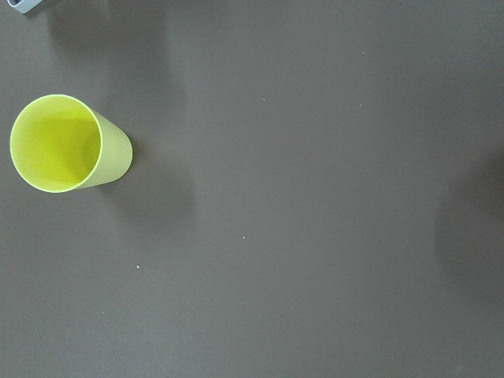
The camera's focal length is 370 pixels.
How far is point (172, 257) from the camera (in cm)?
35.5
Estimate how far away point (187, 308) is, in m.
0.354
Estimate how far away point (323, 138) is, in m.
0.343
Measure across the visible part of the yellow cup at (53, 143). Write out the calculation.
Real size ~ 9.1 cm
Opposite edges: (10, 152), (122, 130)
Size in pixels = sqrt((122 - 10)**2 + (152 - 130)**2) = 114 px
